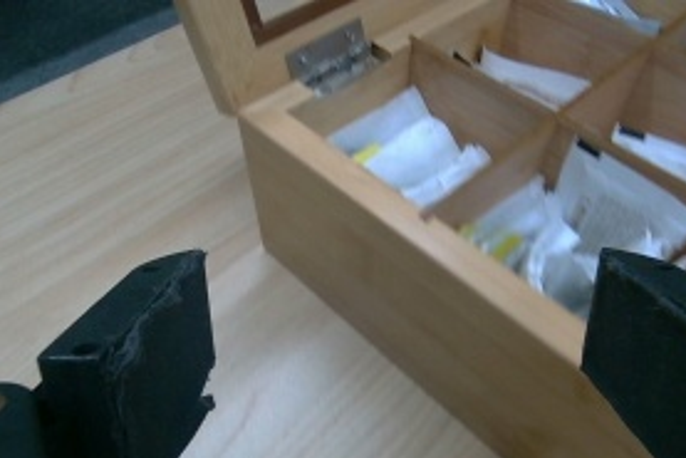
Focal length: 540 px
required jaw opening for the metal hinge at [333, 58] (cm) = 2
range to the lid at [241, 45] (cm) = 18
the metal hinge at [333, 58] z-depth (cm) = 21
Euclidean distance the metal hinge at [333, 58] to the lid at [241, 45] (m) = 0.04
